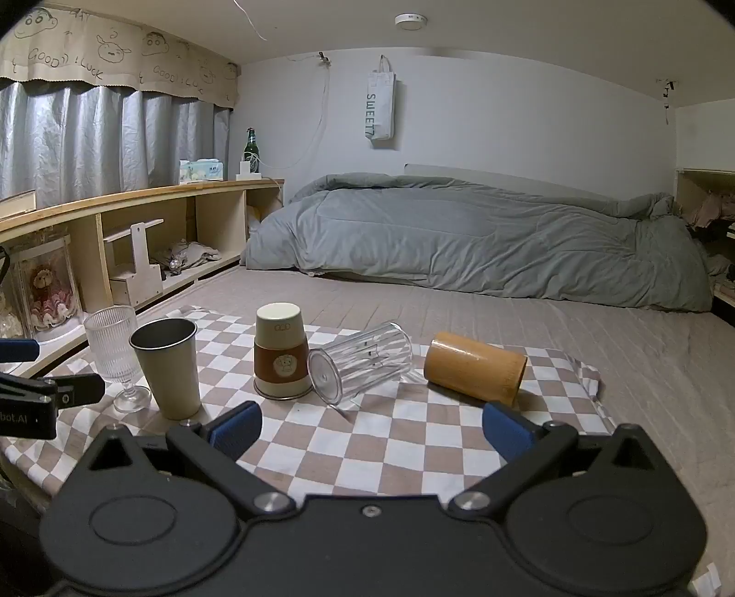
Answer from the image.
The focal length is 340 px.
Question: How far from the camera would you say the spot at [440, 143] is?
Answer: about 132.9 cm

Question: How far from the camera would you say the spot at [233, 349] is?
Answer: about 51.8 cm

Question: How far from the camera would you say the spot at [438, 118] is?
Answer: about 128.5 cm

Question: How far from the camera would you say the spot at [623, 358] is?
Answer: about 67.0 cm

Question: How far from the camera would you say the spot at [162, 419] is?
Answer: about 34.6 cm

Question: How far from the camera would you say the spot at [373, 385] is?
Answer: about 41.2 cm

